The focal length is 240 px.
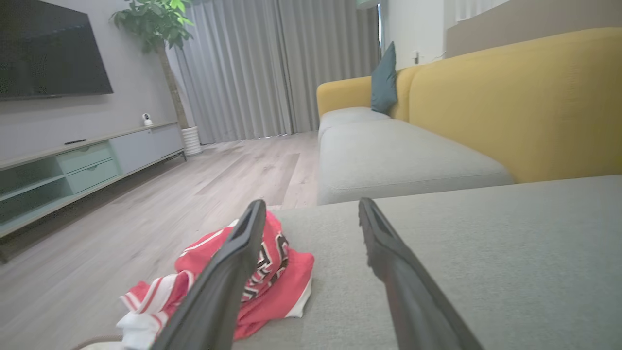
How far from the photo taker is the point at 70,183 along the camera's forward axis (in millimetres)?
1579

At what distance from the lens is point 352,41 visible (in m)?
3.352

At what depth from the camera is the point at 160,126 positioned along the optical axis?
8.293ft

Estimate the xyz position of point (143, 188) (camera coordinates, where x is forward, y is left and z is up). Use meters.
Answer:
(2.113, 1.512, -0.029)

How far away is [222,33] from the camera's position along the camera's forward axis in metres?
3.403

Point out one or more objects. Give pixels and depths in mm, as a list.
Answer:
- garment (277, 272): 280 mm
- TV cabinet (73, 165): 1606 mm

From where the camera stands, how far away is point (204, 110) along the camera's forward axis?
149.70 inches

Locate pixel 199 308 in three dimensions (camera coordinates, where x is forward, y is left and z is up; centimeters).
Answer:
(6.1, 2.9, -3.2)

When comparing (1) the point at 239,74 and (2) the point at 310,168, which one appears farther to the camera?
(1) the point at 239,74

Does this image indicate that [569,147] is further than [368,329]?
Yes

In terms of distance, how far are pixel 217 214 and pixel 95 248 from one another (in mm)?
649

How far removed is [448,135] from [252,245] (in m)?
1.201

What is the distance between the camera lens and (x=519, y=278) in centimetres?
26.0

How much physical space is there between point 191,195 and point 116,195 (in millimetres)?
864

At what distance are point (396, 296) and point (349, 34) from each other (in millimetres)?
3948

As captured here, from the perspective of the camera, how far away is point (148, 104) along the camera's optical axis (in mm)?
2855

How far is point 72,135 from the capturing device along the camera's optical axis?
6.365 ft

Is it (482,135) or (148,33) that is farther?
(148,33)
